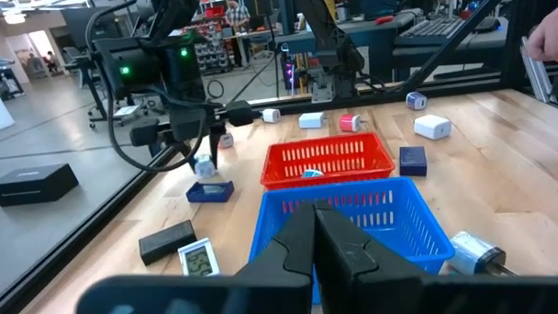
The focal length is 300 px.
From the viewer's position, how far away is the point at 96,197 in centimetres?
229.5

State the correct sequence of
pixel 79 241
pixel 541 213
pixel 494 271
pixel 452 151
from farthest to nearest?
pixel 452 151 → pixel 79 241 → pixel 541 213 → pixel 494 271

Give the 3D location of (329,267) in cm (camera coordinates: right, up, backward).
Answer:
(1.3, -2.9, -7.7)

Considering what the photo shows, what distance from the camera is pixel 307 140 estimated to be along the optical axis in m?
0.431

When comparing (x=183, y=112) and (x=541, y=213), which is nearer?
(x=541, y=213)

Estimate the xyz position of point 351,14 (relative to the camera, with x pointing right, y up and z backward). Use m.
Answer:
(0.290, 0.566, -1.172)

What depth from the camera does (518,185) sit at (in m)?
0.348

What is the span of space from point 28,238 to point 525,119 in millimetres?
2594

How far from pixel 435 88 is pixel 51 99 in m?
6.039

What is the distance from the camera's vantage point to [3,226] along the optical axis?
214.5 centimetres

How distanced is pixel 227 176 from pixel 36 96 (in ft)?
20.069

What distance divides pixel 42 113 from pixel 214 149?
18.133 feet

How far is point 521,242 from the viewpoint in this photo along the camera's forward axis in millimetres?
272

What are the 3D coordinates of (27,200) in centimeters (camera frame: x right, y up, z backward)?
(-204.3, -35.4, -242.4)

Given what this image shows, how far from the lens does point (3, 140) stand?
409.0 cm

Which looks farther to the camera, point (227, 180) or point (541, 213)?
point (227, 180)

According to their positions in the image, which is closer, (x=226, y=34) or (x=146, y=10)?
(x=146, y=10)

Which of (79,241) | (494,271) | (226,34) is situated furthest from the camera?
(226,34)

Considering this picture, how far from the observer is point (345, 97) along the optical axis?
2.345ft

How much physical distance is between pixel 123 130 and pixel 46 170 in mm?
1141

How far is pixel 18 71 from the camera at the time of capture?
4.517m

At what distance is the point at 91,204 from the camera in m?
2.221
